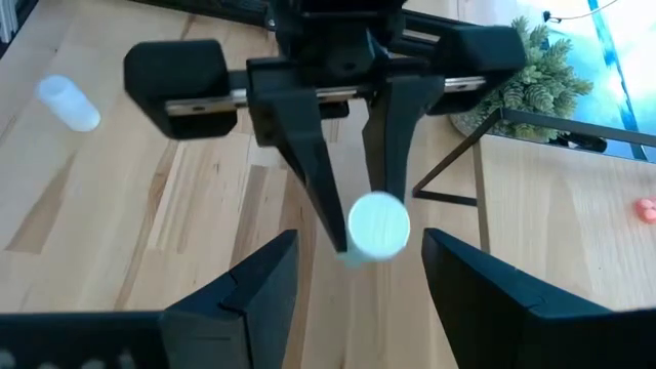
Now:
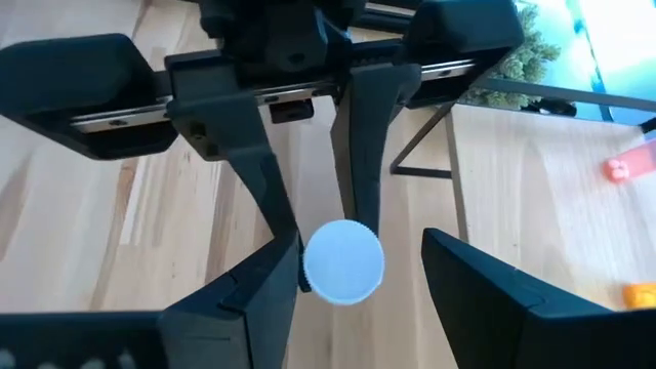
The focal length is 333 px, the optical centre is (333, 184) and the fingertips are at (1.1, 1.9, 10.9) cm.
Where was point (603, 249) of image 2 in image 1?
[633, 292]
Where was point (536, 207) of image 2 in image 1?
[563, 242]
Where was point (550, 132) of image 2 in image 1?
[579, 166]
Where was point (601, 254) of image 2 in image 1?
[630, 297]
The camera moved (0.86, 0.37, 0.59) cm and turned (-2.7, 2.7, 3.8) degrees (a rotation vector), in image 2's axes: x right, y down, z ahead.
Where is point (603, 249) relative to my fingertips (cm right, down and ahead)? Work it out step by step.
Match in image 1: (633, 292)
Lens distortion: small
With the camera's turn undone = (633, 292) rotated by (2.7, -2.7, -3.8) degrees = (608, 253)
Parallax in x = 608 - 603 = 5 px, too small to triangulate
Depth by eye ~ 25.5 cm
Right of the camera ~ 20.9 cm
Down from the camera ~ 5.0 cm
Offset = (right, down, depth) - fingertips = (20.9, 5.0, 25.5) - (1.1, 1.9, 10.9) = (19.8, 3.1, 14.6) cm
Between the fingers? no
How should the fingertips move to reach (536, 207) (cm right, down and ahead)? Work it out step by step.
Match in image 1: (563, 242)
Lens distortion: small
With the camera's turn undone = (563, 242) rotated by (2.7, -2.7, -3.8) degrees = (542, 210)
Parallax in x = 542 - 536 = 6 px, too small to triangulate
Depth by eye ~ 25.8 cm
Right of the camera ~ 15.9 cm
Down from the camera ~ 1.8 cm
Offset = (right, down, depth) - fingertips = (15.9, 1.8, 25.8) - (1.1, 1.9, 10.9) = (14.8, -0.1, 14.9) cm
Between the fingers? no
